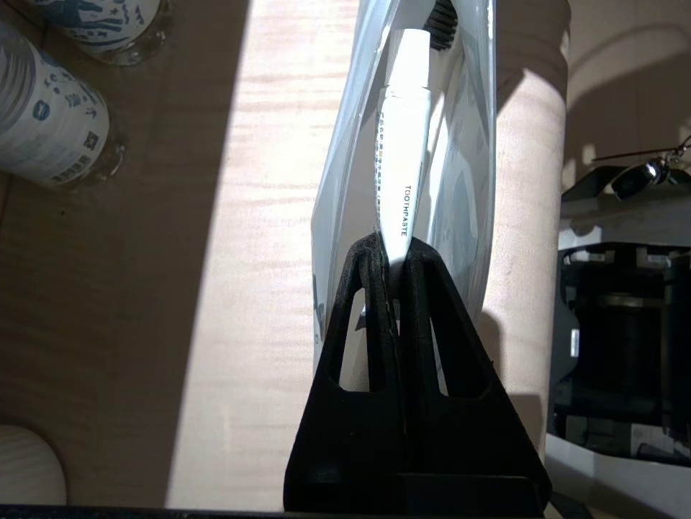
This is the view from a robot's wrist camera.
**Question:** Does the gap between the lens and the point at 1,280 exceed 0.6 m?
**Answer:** Nope.

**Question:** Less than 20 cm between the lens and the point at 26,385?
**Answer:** Nope.

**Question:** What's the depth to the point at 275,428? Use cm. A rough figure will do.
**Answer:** 26 cm.

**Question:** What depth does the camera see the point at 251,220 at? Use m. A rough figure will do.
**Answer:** 0.29 m.

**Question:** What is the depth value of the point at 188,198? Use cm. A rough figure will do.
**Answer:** 30 cm.

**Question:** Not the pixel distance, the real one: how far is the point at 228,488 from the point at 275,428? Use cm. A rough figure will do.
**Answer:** 4 cm.

